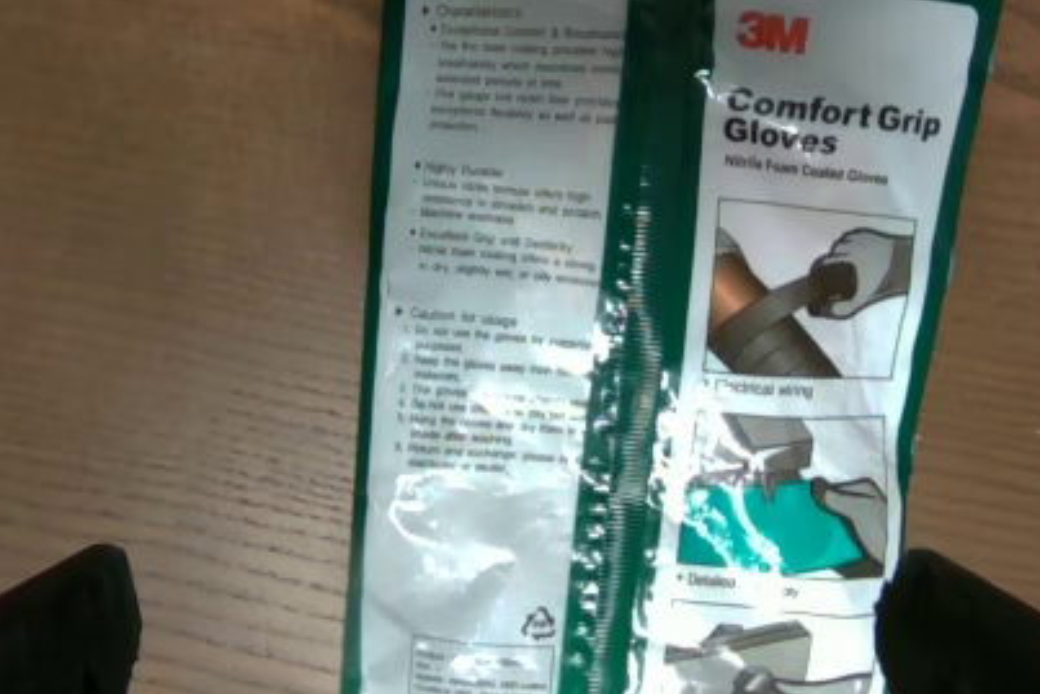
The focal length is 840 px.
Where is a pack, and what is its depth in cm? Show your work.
Position in the image: (692, 6)
Edge pixels: (369, 280), (938, 314)
Size in the image = sqrt((938 - 369)**2 + (314 - 280)**2) = 570 px
True size ~ 13.5 cm
Depth = focal length * true size / size in the image = 840 * 13.5 / 570 = 19.9 cm
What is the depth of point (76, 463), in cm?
20.9
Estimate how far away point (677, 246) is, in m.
0.185
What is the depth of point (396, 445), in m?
0.198
